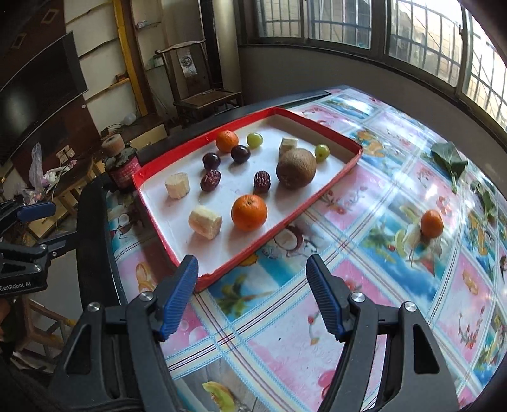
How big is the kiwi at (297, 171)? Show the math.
Real size ≈ 4.8 cm
Edges: (287, 150), (305, 186)
Size in pixels = √((305 − 287)² + (186 − 150)²) = 40 px
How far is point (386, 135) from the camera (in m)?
0.334
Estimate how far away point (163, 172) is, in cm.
27.4
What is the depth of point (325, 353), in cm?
12.3
